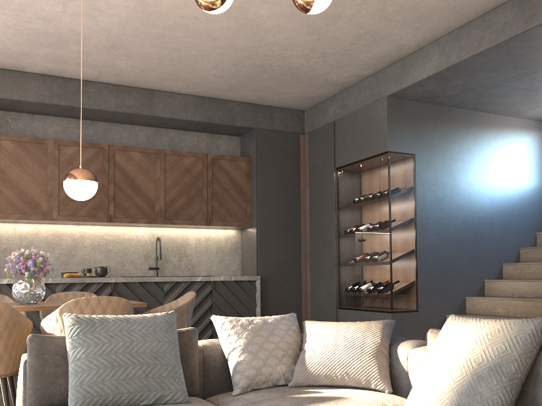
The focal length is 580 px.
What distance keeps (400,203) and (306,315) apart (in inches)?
82.2

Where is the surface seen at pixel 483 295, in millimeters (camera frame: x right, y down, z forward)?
(2315, 1005, 6189)

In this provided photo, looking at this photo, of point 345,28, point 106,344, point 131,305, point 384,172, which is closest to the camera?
point 106,344

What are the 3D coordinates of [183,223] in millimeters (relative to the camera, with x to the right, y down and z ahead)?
(-1008, 236, 6788)

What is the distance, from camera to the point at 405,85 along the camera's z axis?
565 cm

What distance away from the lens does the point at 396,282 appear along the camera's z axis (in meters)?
5.72

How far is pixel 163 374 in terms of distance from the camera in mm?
2560

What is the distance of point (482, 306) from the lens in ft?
19.2

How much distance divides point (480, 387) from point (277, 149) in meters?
5.47

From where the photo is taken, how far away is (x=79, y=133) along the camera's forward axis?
6.77m

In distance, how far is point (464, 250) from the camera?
614 cm

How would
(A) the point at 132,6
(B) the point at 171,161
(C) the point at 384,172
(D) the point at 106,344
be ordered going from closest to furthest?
(D) the point at 106,344 → (A) the point at 132,6 → (C) the point at 384,172 → (B) the point at 171,161

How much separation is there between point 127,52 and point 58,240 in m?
2.26

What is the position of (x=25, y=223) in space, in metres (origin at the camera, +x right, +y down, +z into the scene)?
(-2.65, 0.22, 6.41)

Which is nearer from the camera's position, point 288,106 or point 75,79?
point 75,79

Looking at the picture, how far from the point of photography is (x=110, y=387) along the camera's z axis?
2.45 metres

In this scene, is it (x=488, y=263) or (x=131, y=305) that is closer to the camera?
(x=131, y=305)

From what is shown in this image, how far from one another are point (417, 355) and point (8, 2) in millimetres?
4011

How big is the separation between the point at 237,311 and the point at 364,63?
3.08 meters

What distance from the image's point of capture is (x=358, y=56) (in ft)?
18.7

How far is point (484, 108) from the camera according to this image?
6.33 m

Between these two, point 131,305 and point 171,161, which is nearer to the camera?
point 131,305

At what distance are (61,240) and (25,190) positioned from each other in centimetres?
71
